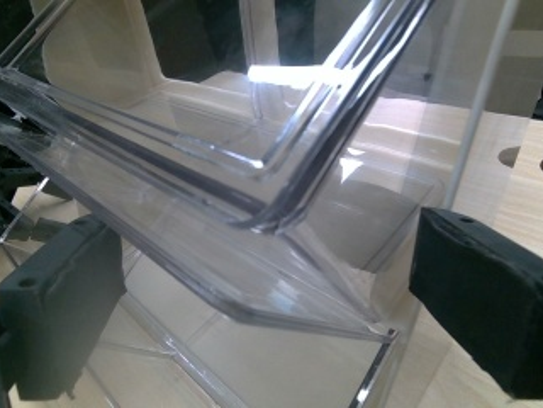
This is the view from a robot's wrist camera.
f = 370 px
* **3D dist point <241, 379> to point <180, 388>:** 4.1 centimeters.
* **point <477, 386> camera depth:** 22.6 centimeters.
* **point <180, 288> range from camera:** 30.3 centimeters.
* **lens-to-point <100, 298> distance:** 8.1 centimeters.
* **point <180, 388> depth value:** 23.8 centimeters.
